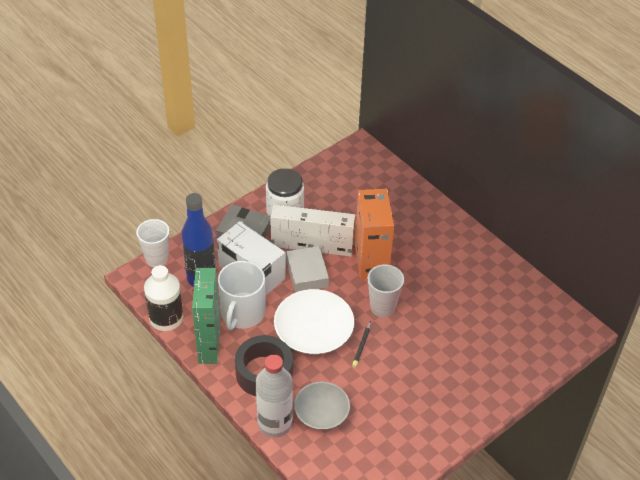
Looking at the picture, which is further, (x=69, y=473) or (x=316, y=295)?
(x=316, y=295)

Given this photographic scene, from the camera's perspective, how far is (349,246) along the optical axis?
221.6cm

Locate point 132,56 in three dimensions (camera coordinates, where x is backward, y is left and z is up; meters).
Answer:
(-3.799, 0.658, 0.644)

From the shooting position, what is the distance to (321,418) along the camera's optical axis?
1.978 meters

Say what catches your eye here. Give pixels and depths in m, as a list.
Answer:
- bowl [314, 321]: 2.123 m
- bottle [197, 238]: 2.068 m

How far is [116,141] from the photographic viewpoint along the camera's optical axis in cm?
351.6

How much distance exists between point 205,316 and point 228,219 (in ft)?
1.201

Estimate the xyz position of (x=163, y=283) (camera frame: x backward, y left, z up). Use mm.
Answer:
(-2026, 293, -81)

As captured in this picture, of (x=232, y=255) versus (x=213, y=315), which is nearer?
(x=213, y=315)

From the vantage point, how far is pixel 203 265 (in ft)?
6.971

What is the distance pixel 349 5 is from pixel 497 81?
2.075m

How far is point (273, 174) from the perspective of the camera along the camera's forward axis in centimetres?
225.5

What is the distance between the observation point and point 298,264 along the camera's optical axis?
218.3cm

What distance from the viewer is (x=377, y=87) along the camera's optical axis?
236.4 centimetres

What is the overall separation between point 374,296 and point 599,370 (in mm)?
515

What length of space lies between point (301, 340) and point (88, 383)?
101.7 cm

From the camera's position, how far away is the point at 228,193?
3.373 metres

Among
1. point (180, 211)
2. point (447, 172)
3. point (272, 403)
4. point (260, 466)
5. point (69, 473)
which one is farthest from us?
point (180, 211)
